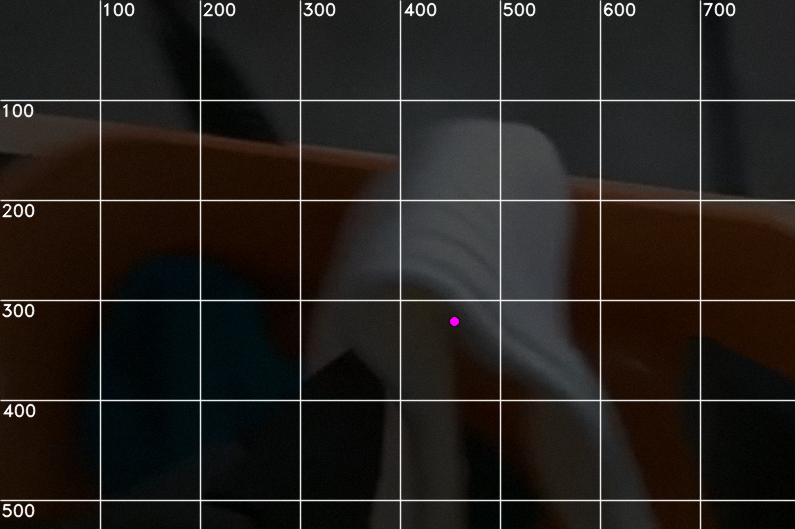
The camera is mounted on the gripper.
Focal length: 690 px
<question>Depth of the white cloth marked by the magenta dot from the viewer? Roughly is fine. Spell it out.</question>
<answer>one hundred five millimetres</answer>
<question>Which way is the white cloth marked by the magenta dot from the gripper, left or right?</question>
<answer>left</answer>
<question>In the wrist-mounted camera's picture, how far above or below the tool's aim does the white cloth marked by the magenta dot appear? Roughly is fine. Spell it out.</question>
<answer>up eight millimetres</answer>
